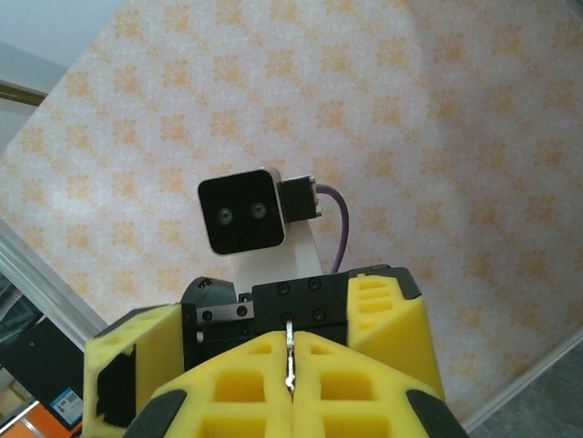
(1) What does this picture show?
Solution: A robot gripper with its fingers closed is seen over a pale surface with a repeating orange pattern, with a black-fronted device and a cable beside it.
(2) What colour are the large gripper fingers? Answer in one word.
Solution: Yellow
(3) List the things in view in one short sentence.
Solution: There are yellow gripper fingers, a black-fronted device with two round lens-like spots, a purplish cable, a thin silvery item between the fingers and a patterned surface.
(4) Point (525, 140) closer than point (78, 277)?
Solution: Yes
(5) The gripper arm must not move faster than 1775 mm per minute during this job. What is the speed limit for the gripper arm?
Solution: 1775 mm per minute
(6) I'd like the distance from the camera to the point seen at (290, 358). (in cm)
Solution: Approximately 7.6 cm.
